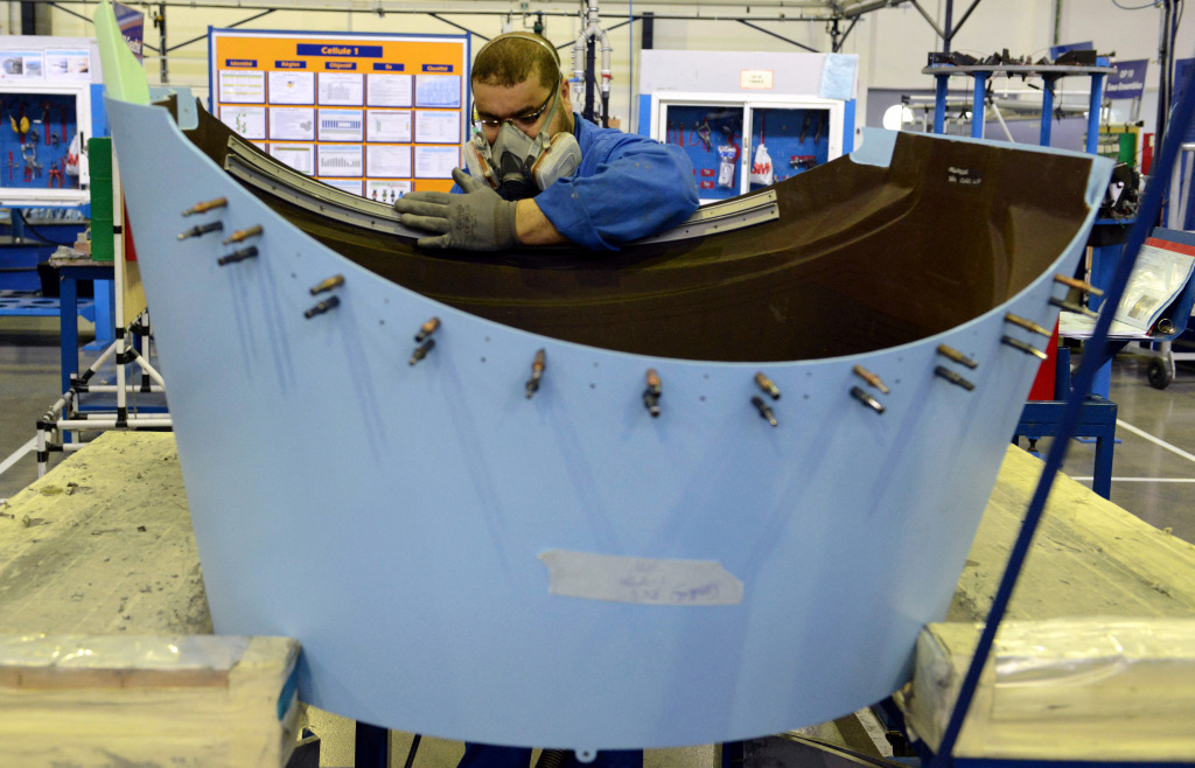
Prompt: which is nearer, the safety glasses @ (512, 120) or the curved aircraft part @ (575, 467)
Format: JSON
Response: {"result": "curved aircraft part"}

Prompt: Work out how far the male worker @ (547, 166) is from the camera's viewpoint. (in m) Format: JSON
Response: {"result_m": 2.56}

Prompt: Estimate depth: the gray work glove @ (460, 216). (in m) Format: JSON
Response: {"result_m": 2.47}

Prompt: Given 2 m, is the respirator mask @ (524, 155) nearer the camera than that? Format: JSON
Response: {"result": false}

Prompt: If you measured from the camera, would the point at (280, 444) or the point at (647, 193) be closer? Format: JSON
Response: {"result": "point at (280, 444)"}

